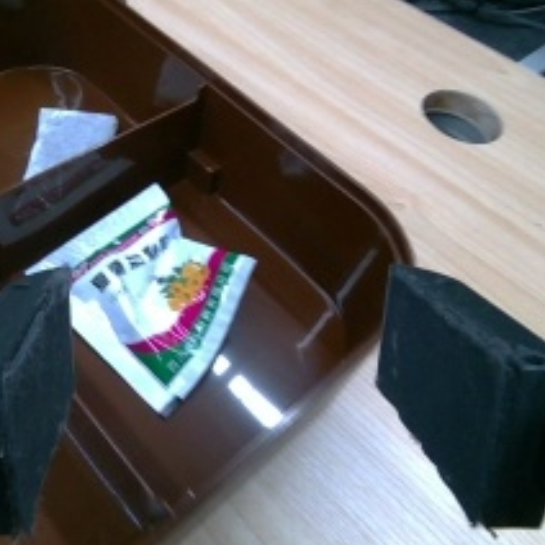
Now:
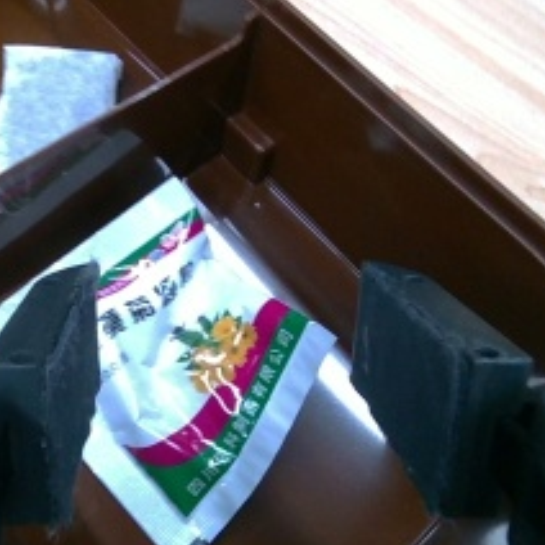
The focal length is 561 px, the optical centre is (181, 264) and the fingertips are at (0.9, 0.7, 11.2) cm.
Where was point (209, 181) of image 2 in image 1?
[178, 194]
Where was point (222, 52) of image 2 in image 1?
[182, 106]
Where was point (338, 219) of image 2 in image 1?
[262, 213]
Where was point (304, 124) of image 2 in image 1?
[240, 158]
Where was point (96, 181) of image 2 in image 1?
[106, 182]
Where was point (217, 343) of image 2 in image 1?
[184, 279]
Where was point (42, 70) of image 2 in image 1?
[64, 124]
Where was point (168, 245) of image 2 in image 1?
[152, 224]
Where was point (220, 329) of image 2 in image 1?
[186, 270]
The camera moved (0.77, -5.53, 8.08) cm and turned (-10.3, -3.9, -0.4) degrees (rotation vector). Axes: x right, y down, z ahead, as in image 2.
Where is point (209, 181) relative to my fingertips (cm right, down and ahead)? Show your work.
Match in image 1: (178, 194)
Lens distortion: small
Corrected for the turn = (178, 194) rotated by (10.3, 3.9, 0.4) degrees = (218, 88)
Disparity in y = 88 - 181 = -93 px
Pixels from centre = 88 - 264 = -176 px
Depth = (focal length * move down - pixels from centre * move ahead) / disparity = (561 * (-5.53) - (-176) * 8.08) / (-93) = (-3102.33 - (-1422.08)) / (-93) = -1680.25 / (-93) = 18.1 cm
Right of the camera = (x - centre x) * depth / focal length = (209 - 181) * 18.1 / 561 = 0.9 cm
Down from the camera = (y - centre y) * depth / focal length = (181 - 264) * 18.1 / 561 = -2.7 cm
Offset = (right, down, depth) - fingertips = (0.9, -2.7, 18.1) - (0.9, 0.7, 11.2) = (0.0, -3.4, 6.9) cm
Is that point where the fingertips would close? no
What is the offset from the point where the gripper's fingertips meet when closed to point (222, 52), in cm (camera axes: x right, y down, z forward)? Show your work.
Match in image 1: (182, 106)
Lens distortion: small
Corrected for the turn = (182, 106) rotated by (10.3, 3.9, 0.4) degrees = (223, -10)
Disparity in y = -10 - 52 = -62 px
Pixels from centre = -10 - 264 = -274 px
Depth = (focal length * move down - pixels from centre * move ahead) / disparity = (561 * (-5.53) - (-274) * 8.08) / (-62) = (-3102.33 - (-2213.92)) / (-62) = -888.41 / (-62) = 14.3 cm
Right of the camera = (x - centre x) * depth / focal length = (222 - 181) * 14.3 / 561 = 1.0 cm
Down from the camera = (y - centre y) * depth / focal length = (52 - 264) * 14.3 / 561 = -5.4 cm
Offset = (right, down, depth) - fingertips = (1.0, -5.4, 14.3) - (0.9, 0.7, 11.2) = (0.1, -6.1, 3.1) cm
Is that point where the fingertips would close? no
